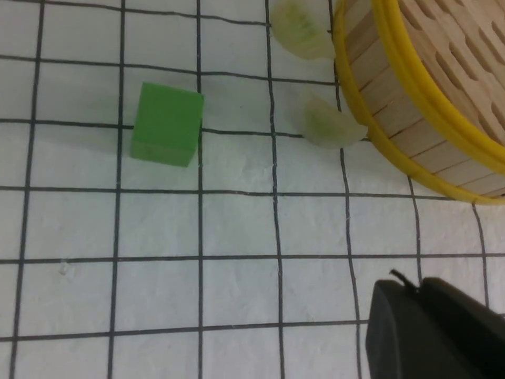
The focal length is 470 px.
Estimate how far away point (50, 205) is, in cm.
26.3
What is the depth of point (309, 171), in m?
0.307
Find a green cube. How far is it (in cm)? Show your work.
Position in the image: (168, 124)
Edge pixels: (160, 163), (175, 88)
Apparent size = sqrt((175 - 160)**2 + (163 - 88)**2) = 76 px
True size ~ 4.4 cm
Distance from the camera = focal length * true size / apparent size = 470 * 4.4 / 76 = 27.2 cm
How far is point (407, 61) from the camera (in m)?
0.264
